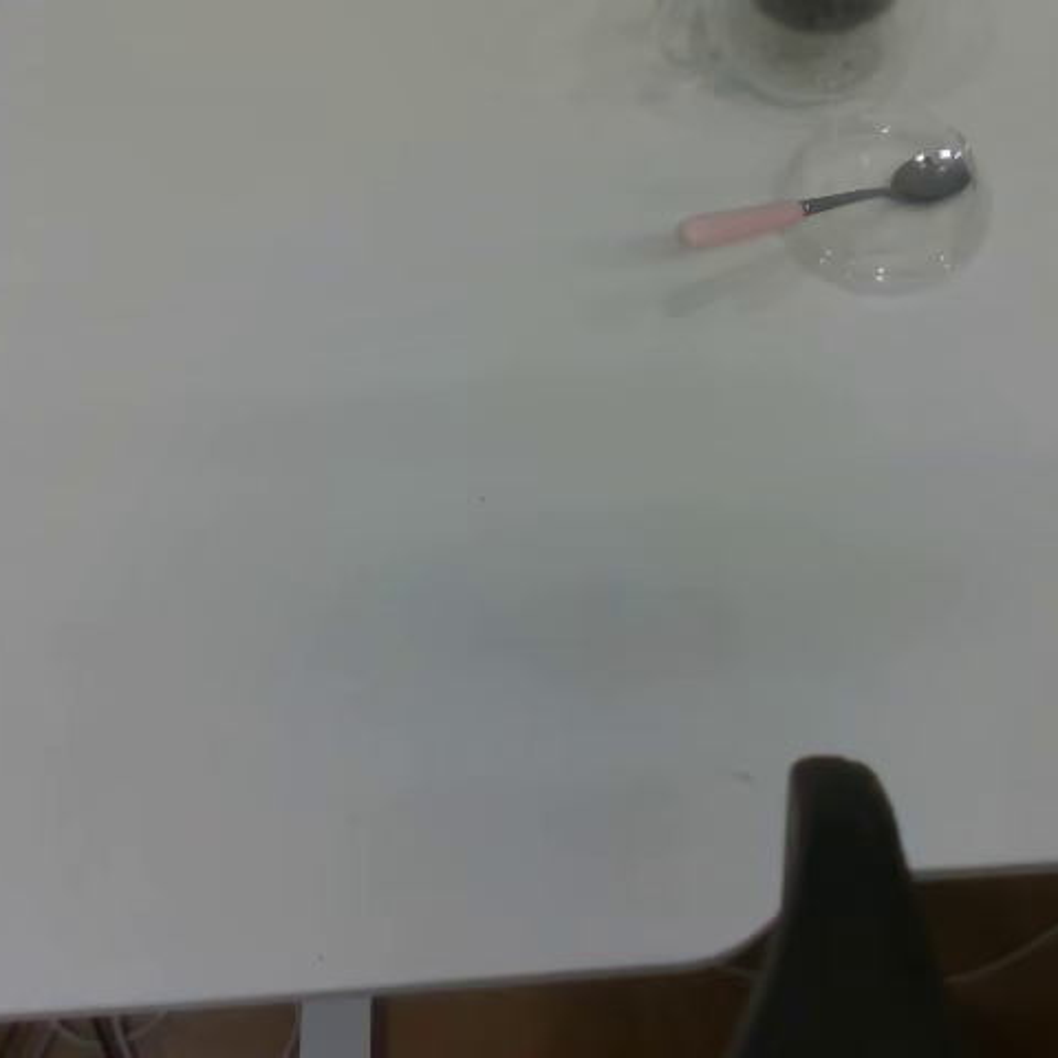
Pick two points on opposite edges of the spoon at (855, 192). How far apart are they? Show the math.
Real span ~ 12.6 cm
Endpoints: (678, 228), (968, 170)
Span in the image = sqrt((968 - 678)**2 + (228 - 170)**2) = 296 px
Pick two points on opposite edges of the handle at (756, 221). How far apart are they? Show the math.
Real span ~ 5.4 cm
Endpoints: (677, 235), (804, 214)
Span in the image = sqrt((804 - 677)**2 + (235 - 214)**2) = 129 px
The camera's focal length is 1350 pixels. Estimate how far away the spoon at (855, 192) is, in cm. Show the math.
Distance = focal length * real span / span in the image = 1350 * 12.6 / 296 = 57.5 cm
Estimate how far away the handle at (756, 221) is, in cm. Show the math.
Distance = focal length * real span / span in the image = 1350 * 5.4 / 129 = 56.5 cm
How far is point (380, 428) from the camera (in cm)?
53.0
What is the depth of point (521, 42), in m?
0.619
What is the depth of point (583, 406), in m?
0.535
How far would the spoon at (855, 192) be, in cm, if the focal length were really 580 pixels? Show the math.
Distance = focal length * real span / span in the image = 580 * 12.6 / 296 = 24.7 cm
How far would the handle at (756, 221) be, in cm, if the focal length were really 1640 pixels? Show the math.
Distance = focal length * real span / span in the image = 1640 * 5.4 / 129 = 68.7 cm
